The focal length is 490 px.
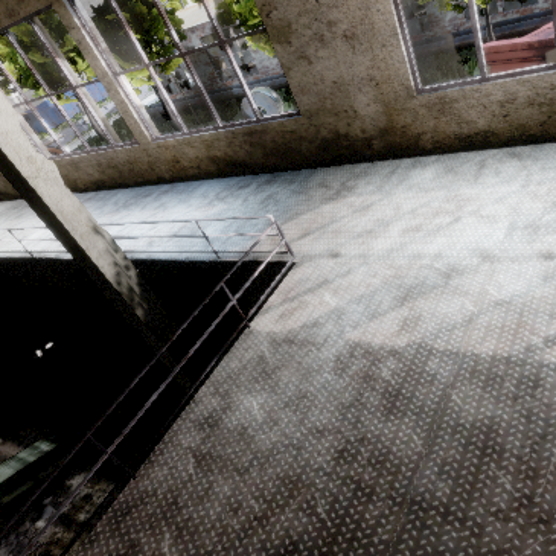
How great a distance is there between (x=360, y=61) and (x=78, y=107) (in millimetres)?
54544

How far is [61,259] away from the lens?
992 centimetres

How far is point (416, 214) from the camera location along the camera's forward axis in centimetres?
596

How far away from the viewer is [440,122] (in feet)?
21.6

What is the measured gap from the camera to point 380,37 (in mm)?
6306

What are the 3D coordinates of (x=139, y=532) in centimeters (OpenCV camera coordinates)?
(-105, 201, 408)

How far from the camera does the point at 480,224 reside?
523cm

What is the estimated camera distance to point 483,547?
109 inches

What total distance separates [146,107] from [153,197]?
38076 millimetres

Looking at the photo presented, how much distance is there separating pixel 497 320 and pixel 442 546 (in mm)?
1972

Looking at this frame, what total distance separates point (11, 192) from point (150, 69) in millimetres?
7856

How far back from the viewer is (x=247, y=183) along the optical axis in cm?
912

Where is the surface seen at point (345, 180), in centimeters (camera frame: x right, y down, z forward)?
(109, -152, 757)

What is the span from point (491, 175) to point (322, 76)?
2917mm

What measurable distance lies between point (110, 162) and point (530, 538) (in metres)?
10.9

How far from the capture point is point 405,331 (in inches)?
176

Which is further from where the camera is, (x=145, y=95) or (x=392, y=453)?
(x=145, y=95)

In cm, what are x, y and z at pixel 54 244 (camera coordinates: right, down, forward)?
(-434, -66, 1069)

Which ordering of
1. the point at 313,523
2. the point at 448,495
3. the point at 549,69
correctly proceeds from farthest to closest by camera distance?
1. the point at 549,69
2. the point at 313,523
3. the point at 448,495

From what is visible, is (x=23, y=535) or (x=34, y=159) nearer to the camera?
(x=34, y=159)

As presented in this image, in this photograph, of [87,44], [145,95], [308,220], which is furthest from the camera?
[145,95]

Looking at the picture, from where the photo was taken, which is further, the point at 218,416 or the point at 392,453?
the point at 218,416

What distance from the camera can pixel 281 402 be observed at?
176 inches
